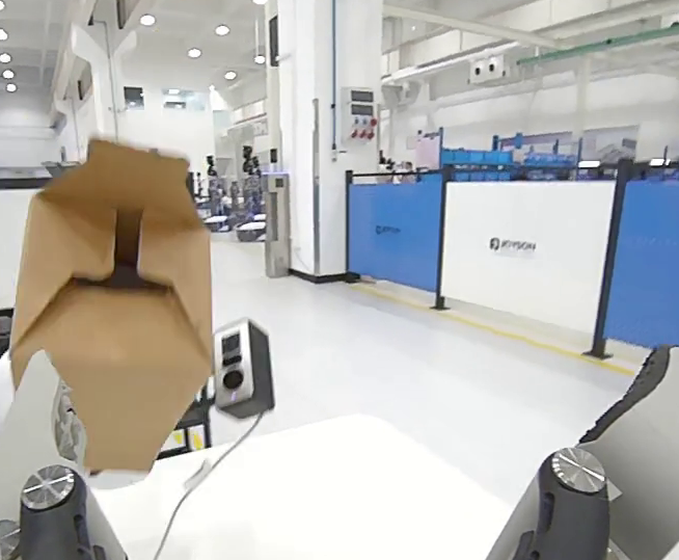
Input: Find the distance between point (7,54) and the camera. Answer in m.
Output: 6.12
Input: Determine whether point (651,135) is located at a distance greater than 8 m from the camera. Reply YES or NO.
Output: NO.
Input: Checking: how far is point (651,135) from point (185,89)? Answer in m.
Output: 5.00
